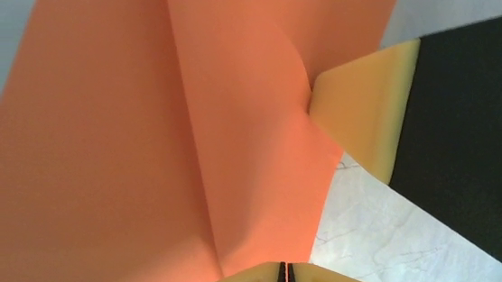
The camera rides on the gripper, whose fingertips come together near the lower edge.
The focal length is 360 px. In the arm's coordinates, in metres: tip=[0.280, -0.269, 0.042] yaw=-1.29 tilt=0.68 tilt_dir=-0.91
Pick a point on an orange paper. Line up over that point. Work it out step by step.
Orange paper: at (167, 164)
Going straight down, the gripper lands at: (242, 247)
Gap right in the picture ≈ -0.021 m
Gap up in the picture ≈ 0.030 m
Picture right, in the arm's axes = (cos(yaw), sin(yaw)) = (cos(-1.29), sin(-1.29)) = (0.277, -0.961)
Picture up, in the arm's axes = (-sin(yaw), cos(yaw)) = (0.961, 0.277)
Move = gap right * picture right + gap up * picture up = -0.021 * (0.277, -0.961) + 0.030 * (0.961, 0.277) = (0.023, 0.028) m
Target = tip + move = (0.280, -0.269) + (0.023, 0.028) = (0.303, -0.241) m
Distance to move = sqrt(0.023^2 + 0.028^2) = 0.036 m
Lined up before moving (within 0.02 m)? 0.036 >= 0.02, so no
